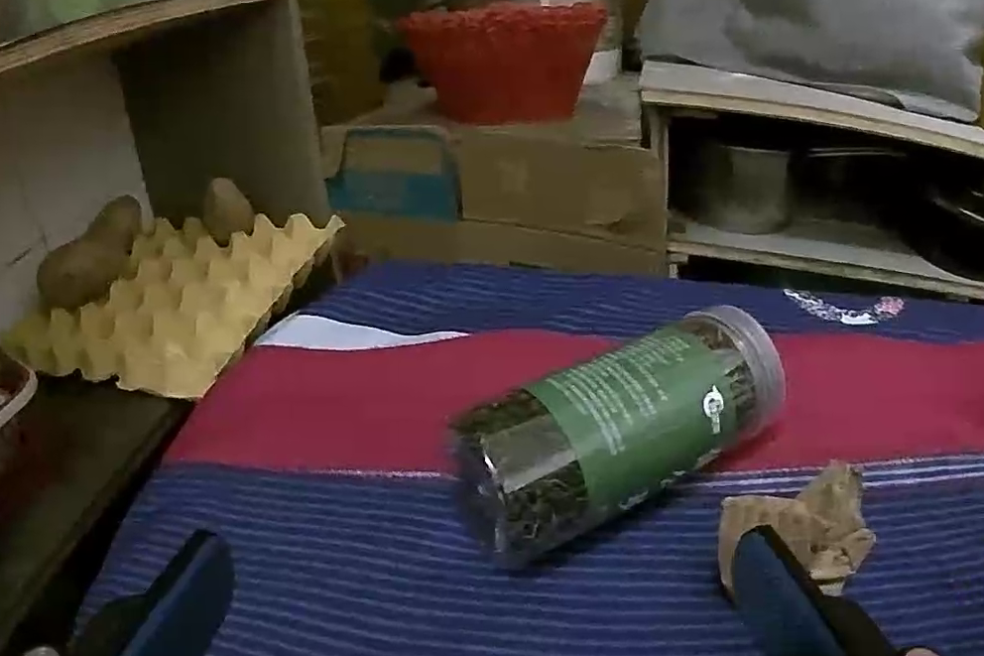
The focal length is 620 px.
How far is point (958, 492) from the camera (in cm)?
20.5
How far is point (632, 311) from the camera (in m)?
0.32
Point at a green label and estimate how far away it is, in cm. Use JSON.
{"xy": [647, 411], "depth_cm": 20.1}
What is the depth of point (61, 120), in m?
0.53
